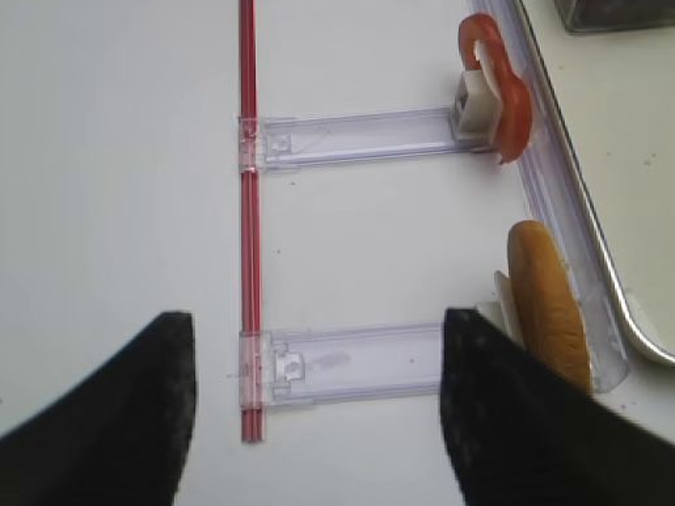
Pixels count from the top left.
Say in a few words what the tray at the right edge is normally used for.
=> Holding or carrying items
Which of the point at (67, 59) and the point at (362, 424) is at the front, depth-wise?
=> the point at (362, 424)
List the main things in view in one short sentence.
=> There is a white table with a long red strip, clear plastic pieces, a red-orange item, a brownish-orange item, a metal-rimmed tray and dark gripper fingers.
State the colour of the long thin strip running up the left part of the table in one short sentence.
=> The long thin strip is red.
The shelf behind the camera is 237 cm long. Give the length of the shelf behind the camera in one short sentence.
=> The shelf behind the camera is 237 cm long.
